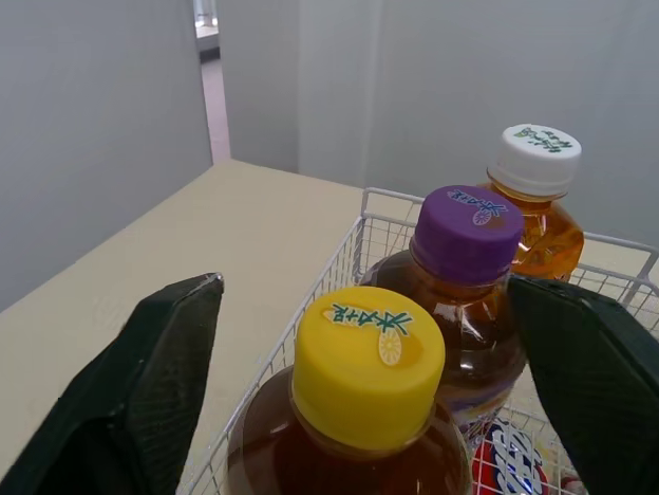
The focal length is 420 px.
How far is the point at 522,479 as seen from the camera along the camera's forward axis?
9.75 inches

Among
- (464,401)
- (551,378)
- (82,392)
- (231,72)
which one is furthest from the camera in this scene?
(231,72)

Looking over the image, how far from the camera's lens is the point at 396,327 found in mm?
78

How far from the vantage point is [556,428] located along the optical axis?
0.083m

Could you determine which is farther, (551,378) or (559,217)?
(559,217)

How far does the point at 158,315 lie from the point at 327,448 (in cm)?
3.9

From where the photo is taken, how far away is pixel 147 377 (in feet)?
0.202

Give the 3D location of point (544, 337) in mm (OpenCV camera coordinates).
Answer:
(45, 19, 85)

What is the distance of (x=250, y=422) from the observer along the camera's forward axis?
0.310 ft

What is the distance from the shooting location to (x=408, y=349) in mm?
74

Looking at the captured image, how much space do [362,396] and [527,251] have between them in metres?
0.126

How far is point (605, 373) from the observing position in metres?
0.067

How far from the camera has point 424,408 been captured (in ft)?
0.245

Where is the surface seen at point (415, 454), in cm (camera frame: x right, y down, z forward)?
(1.7, 4.1, 8.2)

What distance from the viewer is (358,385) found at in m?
0.068

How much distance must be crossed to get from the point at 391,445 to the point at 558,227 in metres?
0.130

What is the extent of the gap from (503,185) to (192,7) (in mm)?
865

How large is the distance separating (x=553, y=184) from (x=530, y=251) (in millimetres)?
29

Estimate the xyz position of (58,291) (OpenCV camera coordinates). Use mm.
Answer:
(-332, 54, 503)

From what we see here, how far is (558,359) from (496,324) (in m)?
0.048

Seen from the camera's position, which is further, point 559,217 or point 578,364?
point 559,217

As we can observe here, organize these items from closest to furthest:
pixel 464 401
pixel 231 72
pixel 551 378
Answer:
pixel 551 378 < pixel 464 401 < pixel 231 72
